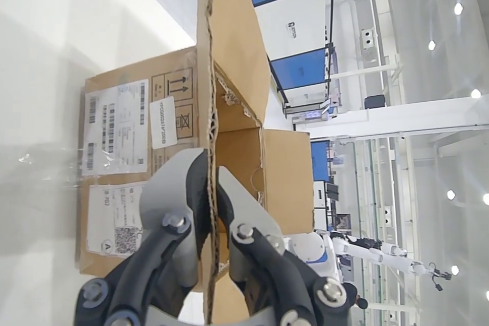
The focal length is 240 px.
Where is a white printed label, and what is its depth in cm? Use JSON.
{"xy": [113, 206], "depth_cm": 26.2}
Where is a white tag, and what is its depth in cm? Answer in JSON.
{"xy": [162, 110], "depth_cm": 24.1}
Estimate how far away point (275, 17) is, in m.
3.018
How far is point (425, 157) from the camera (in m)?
5.098
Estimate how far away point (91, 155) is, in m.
0.285
